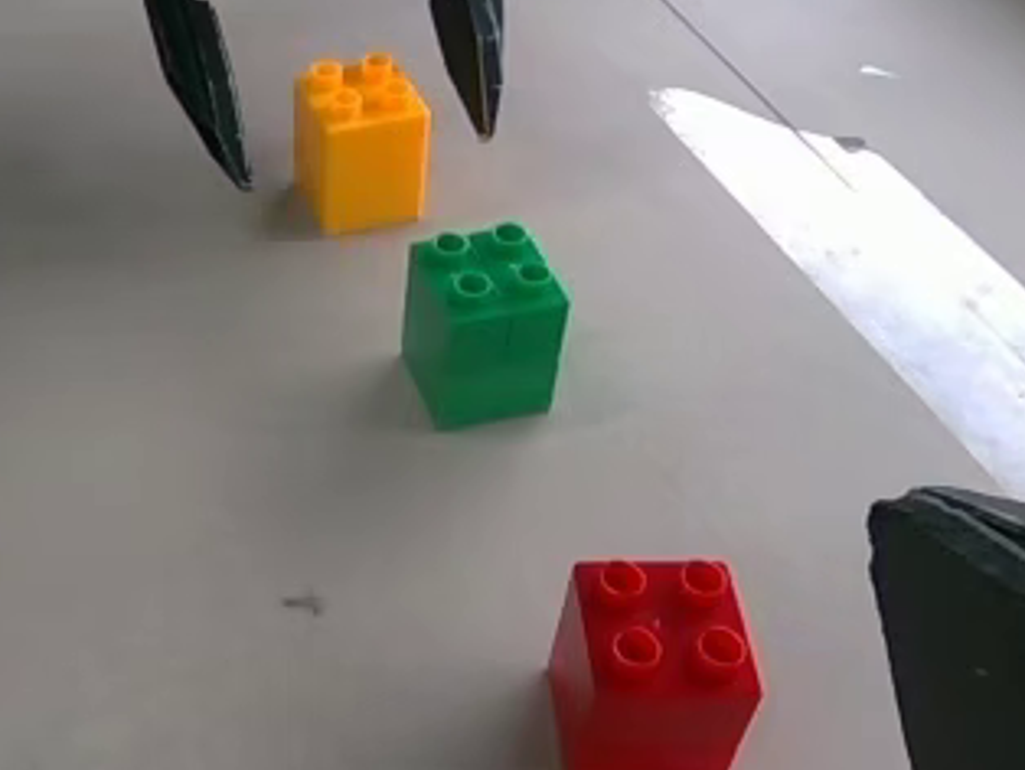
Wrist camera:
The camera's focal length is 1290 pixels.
The width across the green cube located at (488, 308) works out to 4.0 cm.
Width-wise, the yellow cube located at (363, 122) comes in at 3.8 cm.
The actual distance between the green cube located at (488, 308) and the yellow cube located at (363, 122) is close to 8.0 cm.
